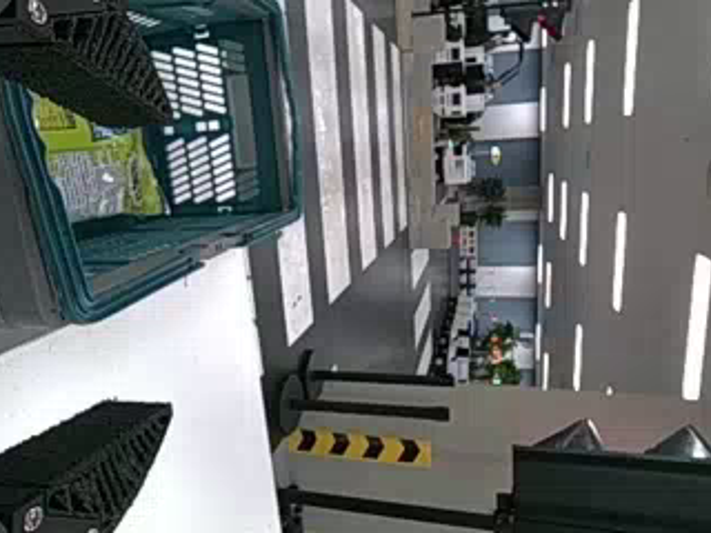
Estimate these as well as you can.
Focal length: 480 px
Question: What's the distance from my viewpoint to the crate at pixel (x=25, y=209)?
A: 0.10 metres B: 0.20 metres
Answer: B: 0.20 metres

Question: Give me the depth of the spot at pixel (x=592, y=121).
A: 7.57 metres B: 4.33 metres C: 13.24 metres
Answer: A: 7.57 metres

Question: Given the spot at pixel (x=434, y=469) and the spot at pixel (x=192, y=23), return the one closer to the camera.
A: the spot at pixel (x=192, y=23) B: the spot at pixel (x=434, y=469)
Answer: A: the spot at pixel (x=192, y=23)

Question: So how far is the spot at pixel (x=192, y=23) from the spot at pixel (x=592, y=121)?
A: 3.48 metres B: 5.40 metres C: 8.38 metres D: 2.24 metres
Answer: C: 8.38 metres

